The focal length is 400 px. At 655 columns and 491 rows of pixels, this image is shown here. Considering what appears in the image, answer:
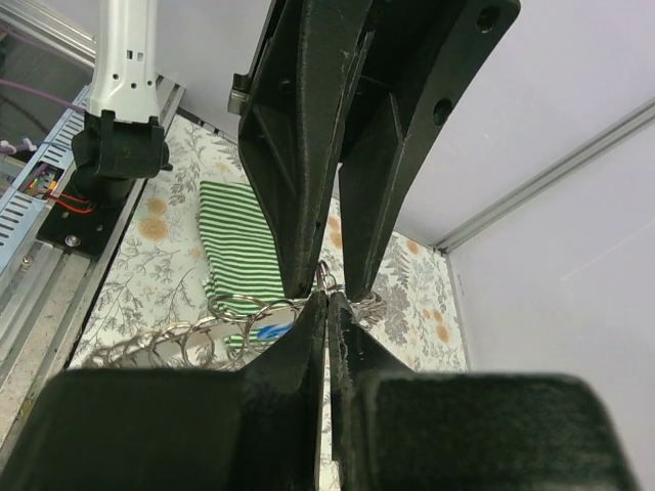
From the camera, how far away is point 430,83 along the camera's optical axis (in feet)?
0.454

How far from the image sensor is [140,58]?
0.414m

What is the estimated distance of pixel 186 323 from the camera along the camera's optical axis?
0.513 m

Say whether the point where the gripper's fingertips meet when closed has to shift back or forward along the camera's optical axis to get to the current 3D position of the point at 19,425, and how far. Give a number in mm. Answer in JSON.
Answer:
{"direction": "forward", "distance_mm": 219}

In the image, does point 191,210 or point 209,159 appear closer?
point 191,210

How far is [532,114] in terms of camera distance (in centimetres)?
77.3

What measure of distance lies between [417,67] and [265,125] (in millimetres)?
62

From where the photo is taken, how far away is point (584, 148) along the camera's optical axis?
82.3 cm

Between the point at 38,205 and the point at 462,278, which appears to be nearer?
the point at 38,205

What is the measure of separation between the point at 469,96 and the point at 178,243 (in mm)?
579

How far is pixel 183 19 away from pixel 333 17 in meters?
0.657

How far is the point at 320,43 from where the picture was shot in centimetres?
12.3

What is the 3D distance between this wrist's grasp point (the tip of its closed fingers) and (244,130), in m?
0.083

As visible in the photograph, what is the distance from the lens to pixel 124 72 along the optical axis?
0.408 meters

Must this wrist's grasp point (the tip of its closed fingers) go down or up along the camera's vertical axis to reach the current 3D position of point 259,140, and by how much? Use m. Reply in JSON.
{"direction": "up", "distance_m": 0.067}

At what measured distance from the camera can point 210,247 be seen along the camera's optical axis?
1.918ft

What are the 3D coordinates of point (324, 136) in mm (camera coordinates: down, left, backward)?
(-38, 2, -134)

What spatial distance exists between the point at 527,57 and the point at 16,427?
0.866m

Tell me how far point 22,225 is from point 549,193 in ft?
3.098

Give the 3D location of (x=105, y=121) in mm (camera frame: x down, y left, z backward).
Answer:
(-133, 233, -410)

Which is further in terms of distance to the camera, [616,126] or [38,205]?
[616,126]

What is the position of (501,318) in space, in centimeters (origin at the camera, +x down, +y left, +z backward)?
(14.9, -37.0, -86.5)

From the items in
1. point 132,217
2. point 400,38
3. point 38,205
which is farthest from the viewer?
point 132,217

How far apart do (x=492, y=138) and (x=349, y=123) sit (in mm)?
741

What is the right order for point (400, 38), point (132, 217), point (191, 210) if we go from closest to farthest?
point (400, 38) < point (132, 217) < point (191, 210)

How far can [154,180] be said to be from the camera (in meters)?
0.598

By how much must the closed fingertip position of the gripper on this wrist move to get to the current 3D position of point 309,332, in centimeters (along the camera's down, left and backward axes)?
(0.2, 0.5, 4.8)
